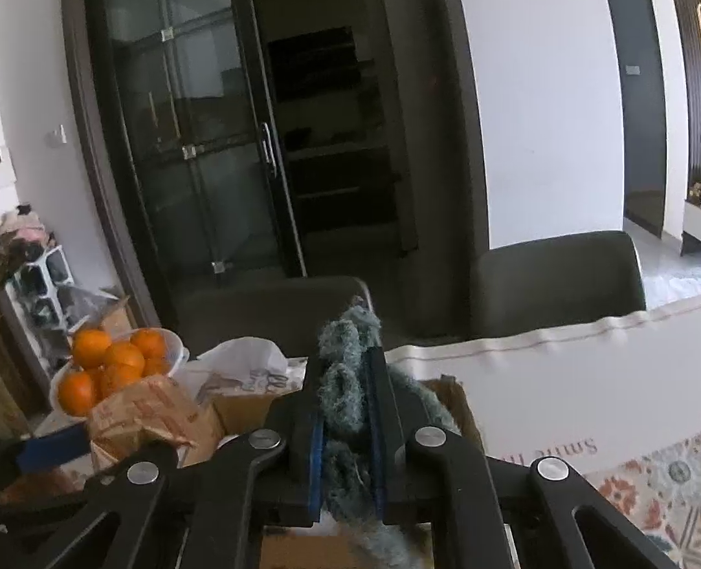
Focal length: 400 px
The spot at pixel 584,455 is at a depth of 37.8 centimetres.
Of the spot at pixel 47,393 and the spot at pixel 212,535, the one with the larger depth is the spot at pixel 47,393.
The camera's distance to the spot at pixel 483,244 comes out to 141.3 centimetres.
